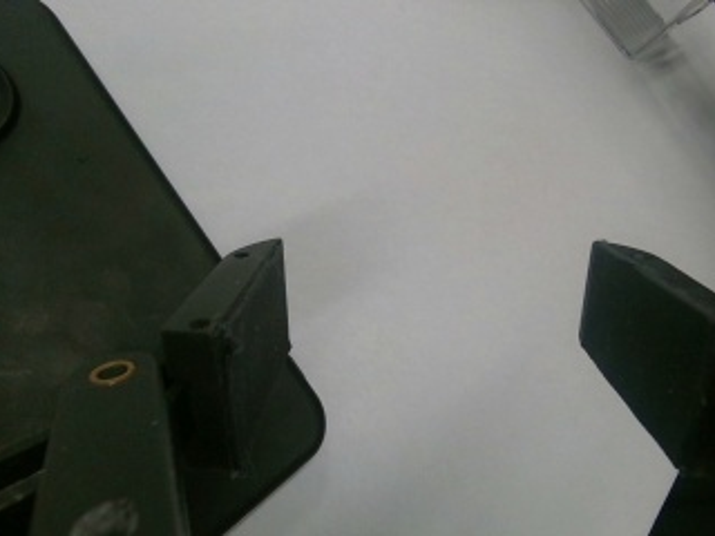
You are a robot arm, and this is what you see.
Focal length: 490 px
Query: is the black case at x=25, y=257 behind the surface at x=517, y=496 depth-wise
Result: No.
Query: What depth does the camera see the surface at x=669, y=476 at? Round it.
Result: Somewhere near 20 cm.
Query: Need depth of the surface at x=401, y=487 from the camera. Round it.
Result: I'd say 15 cm.
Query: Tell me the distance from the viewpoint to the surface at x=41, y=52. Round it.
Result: I'd say 15 cm.
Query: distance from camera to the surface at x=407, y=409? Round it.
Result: It's roughly 16 cm from the lens.
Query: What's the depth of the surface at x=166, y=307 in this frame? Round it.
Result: The camera is 13 cm from the surface at x=166, y=307.
